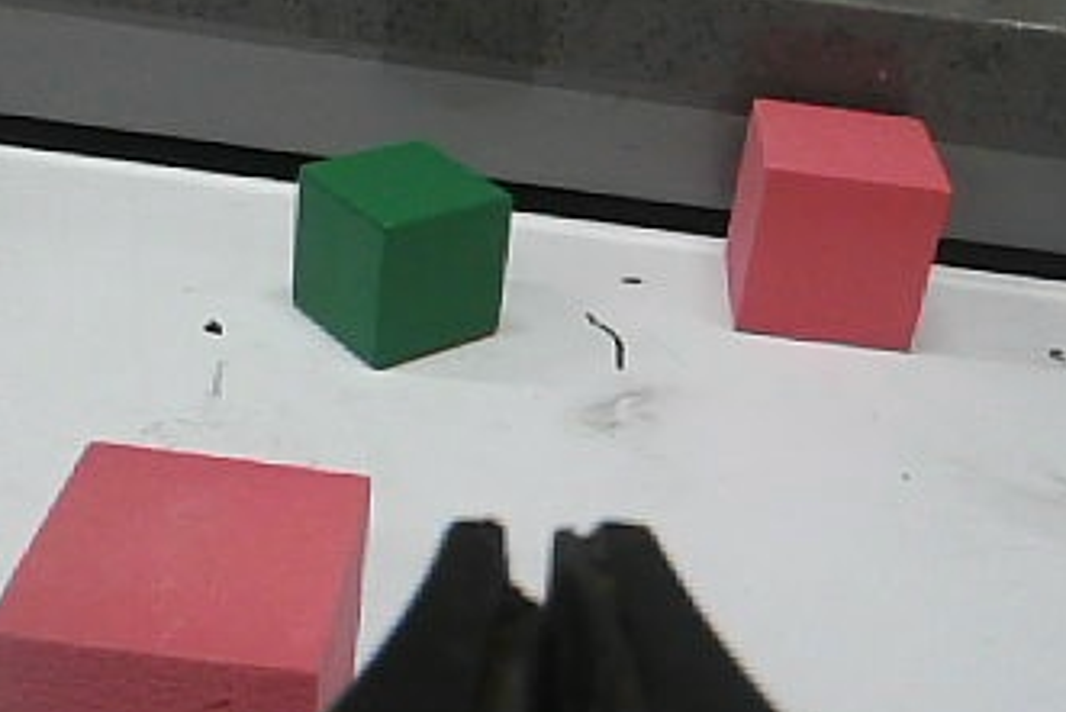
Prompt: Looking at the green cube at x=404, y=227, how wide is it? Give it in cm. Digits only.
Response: 6

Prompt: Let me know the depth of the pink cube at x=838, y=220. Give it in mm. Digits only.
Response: 502

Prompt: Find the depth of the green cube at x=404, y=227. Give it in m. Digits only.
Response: 0.46

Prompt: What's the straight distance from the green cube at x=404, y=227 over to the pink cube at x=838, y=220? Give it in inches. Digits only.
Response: 6

